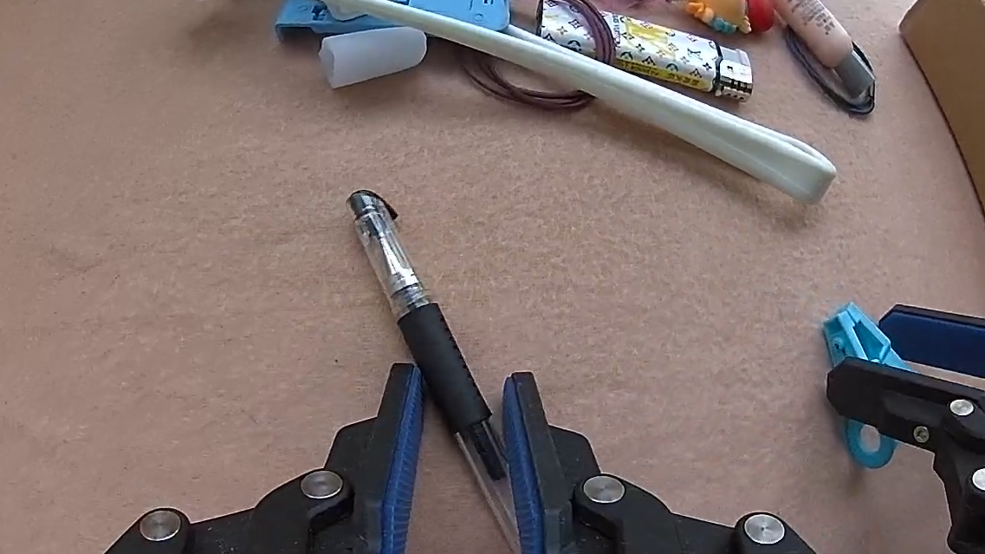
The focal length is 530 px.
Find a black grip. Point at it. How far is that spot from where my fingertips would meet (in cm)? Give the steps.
Where the fingertips would meet: pixel (461, 382), depth ≈ 13.1 cm
Black grip: pixel (427, 335), depth ≈ 12.2 cm
Ahead = object depth - fingertip depth = 12.2 - 13.1 = -0.9 cm
Right of the fingertips ≈ -0.8 cm
Down from the fingertips ≈ -1.4 cm
Straight-line distance = sqrt(ahead^2 + right^2 + down^2) = sqrt((-0.9)^2 + (-0.8)^2 + (-1.4)^2) = 1.8 cm
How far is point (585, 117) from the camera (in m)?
0.162
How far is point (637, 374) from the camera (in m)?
0.132
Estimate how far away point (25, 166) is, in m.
0.139
